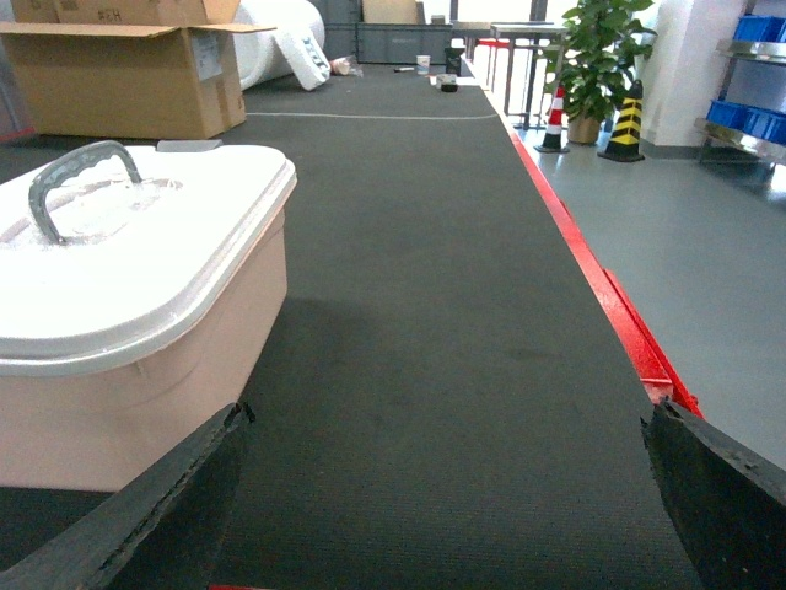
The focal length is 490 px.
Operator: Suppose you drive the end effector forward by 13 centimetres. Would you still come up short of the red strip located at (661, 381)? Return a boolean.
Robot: True
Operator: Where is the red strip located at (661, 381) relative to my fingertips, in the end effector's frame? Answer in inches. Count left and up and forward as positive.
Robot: [-8.8, -8.4, 11.0]
